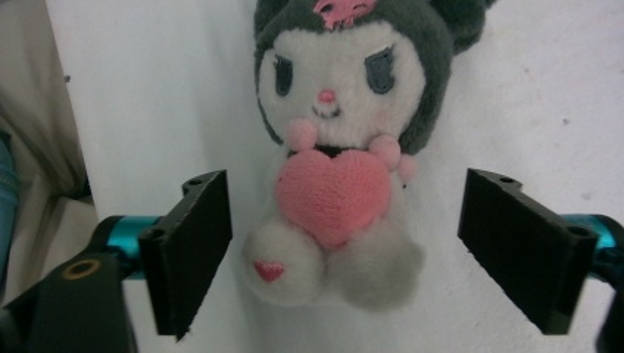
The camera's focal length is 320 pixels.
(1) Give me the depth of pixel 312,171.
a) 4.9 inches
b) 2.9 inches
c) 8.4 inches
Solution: b
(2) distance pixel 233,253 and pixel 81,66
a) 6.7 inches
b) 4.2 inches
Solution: b
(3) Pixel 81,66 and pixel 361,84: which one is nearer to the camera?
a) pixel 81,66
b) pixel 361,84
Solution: b
